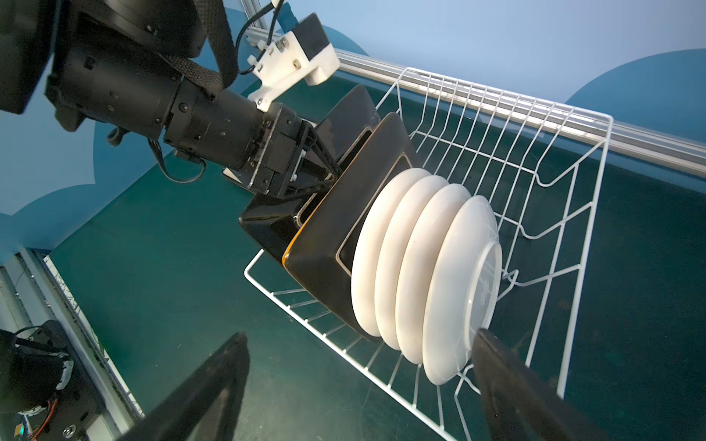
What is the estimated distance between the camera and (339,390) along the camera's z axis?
32.7cm

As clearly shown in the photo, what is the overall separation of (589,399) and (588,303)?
112mm

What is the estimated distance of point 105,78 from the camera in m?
0.14

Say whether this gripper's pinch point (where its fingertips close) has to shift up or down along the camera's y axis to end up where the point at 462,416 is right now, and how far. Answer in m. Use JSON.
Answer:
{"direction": "down", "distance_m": 0.194}

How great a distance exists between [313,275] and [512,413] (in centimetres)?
17.2

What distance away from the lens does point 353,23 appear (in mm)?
575

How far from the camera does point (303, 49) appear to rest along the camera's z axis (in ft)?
0.75

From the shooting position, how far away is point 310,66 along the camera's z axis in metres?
0.24

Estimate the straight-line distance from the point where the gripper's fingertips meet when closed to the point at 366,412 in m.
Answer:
0.30

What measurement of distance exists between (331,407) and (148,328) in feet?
1.05

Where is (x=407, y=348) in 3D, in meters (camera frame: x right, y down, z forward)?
(0.051, 0.132, 0.235)

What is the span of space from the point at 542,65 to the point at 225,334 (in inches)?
26.18

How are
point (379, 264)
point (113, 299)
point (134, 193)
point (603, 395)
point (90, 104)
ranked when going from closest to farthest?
point (90, 104) → point (379, 264) → point (603, 395) → point (113, 299) → point (134, 193)

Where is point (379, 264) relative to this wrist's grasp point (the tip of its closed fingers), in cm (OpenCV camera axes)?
(2.4, 0.5, 13.9)

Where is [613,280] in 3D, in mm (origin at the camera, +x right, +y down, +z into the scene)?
(372, 108, 355)

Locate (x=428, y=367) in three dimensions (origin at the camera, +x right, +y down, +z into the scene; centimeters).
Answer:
(6.8, 14.5, 22.9)

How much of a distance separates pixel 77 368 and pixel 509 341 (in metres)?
0.64

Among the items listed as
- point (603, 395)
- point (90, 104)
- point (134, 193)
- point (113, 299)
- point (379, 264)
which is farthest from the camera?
point (134, 193)

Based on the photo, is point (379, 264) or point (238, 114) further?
point (379, 264)

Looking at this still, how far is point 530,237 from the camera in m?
0.40

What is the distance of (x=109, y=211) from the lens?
0.54 m

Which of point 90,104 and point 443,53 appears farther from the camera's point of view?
point 443,53

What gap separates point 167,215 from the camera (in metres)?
0.52

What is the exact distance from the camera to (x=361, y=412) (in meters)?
0.31

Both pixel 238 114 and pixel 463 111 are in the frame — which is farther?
pixel 463 111

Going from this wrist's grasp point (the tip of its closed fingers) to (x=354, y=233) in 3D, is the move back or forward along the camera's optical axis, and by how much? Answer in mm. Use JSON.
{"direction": "forward", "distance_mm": 145}

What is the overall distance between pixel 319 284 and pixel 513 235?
339 millimetres
